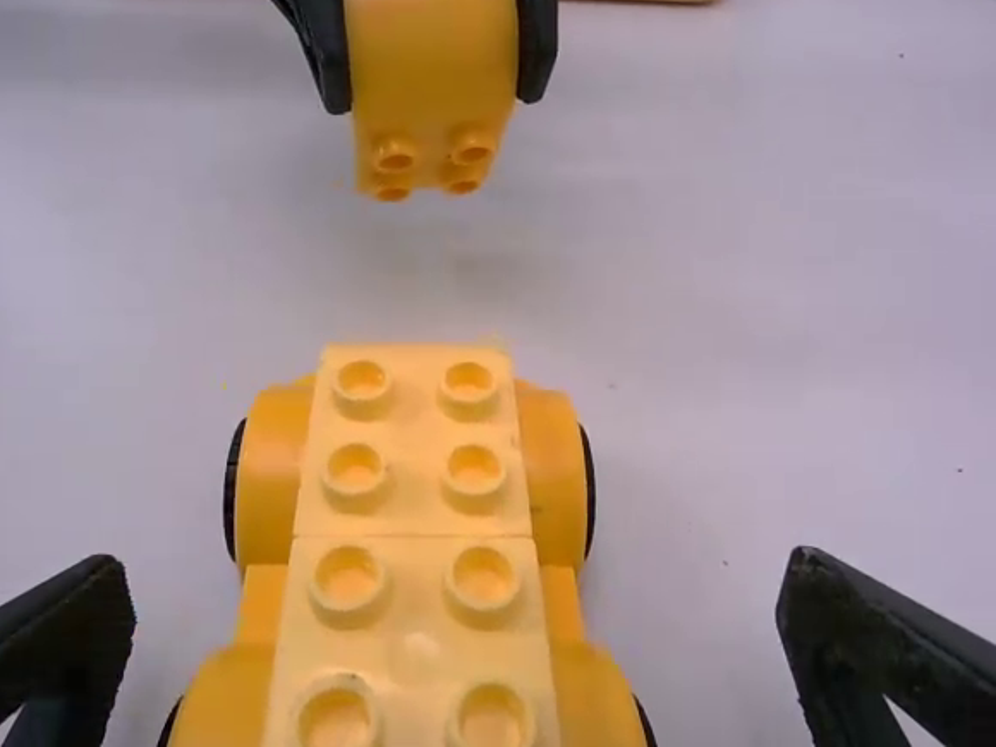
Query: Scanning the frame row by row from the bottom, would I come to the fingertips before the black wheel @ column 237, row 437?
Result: yes
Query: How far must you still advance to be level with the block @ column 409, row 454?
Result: 1.0 centimetres
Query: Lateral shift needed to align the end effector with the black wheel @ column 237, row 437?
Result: left: 3.6 centimetres
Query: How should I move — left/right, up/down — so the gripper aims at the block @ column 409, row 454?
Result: left: 0.6 centimetres, up: 1.6 centimetres
